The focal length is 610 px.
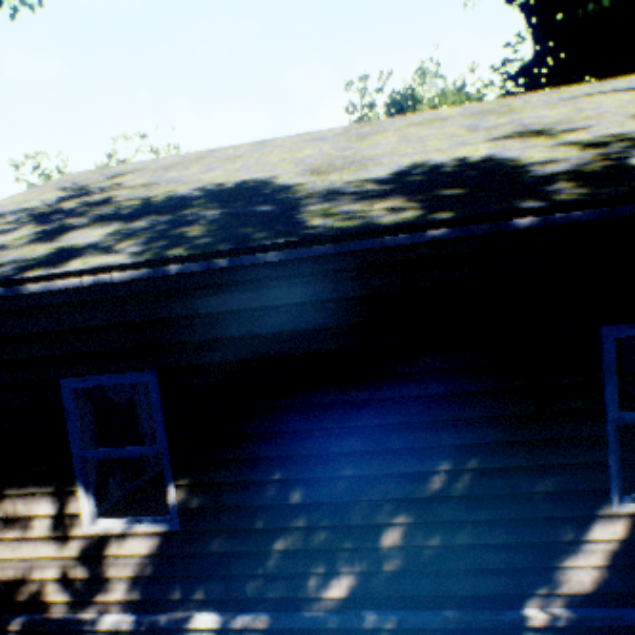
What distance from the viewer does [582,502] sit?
5.18m

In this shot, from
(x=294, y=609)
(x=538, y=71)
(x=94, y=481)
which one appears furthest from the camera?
(x=538, y=71)

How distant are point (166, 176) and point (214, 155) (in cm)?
163

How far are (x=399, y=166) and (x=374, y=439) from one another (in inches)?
103

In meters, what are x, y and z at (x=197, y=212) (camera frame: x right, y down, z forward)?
(-1.10, -0.94, 5.67)

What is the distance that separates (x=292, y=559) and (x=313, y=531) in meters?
0.37

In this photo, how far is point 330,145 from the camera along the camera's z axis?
8.48 m

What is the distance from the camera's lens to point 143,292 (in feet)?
19.0

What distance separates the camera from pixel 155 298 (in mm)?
5768

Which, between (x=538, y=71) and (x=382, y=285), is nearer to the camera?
(x=382, y=285)

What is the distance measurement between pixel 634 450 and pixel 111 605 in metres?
8.15

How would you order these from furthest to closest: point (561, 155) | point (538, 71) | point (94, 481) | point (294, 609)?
1. point (538, 71)
2. point (94, 481)
3. point (294, 609)
4. point (561, 155)

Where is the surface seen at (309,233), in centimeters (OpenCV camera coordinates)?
(-6, -56, 421)

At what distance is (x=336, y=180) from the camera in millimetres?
5953

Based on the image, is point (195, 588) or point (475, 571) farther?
point (195, 588)

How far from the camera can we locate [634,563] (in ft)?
16.8

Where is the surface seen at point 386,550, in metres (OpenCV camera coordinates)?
(0.63, 2.17, 5.51)

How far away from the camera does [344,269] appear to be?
5431mm

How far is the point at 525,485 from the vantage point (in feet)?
17.2

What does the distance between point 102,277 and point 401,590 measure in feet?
12.6

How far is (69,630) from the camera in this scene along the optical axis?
20.3 feet

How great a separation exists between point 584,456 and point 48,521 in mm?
5239

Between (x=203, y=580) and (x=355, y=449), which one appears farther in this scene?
(x=203, y=580)
